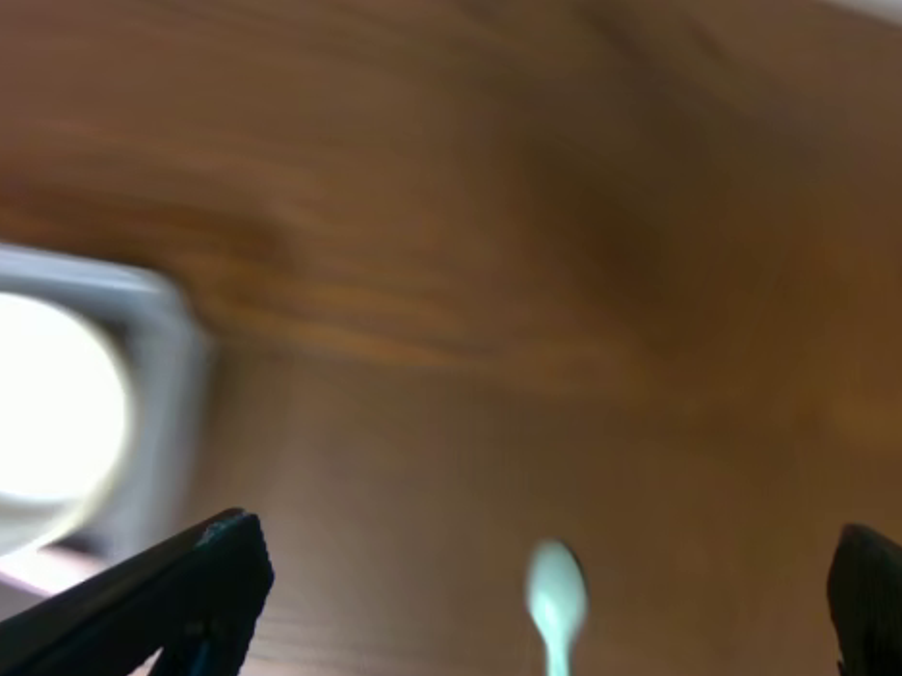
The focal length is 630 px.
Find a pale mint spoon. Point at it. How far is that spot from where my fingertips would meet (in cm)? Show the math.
Where the fingertips would meet: pixel (538, 569), depth: about 9.5 cm
Pale mint spoon: pixel (556, 576), depth: about 37.0 cm
Ahead = object depth - fingertip depth = 37.0 - 9.5 = 27.5 cm
Right of the fingertips: about 1.0 cm
Down from the fingertips: about 10.6 cm
Straight-line distance = sqrt(ahead^2 + right^2 + down^2) = sqrt(27.5^2 + 1.0^2 + 10.6^2) = 29.5 cm
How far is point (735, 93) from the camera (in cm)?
45.7
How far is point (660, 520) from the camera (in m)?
0.39
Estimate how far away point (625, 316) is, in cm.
41.2
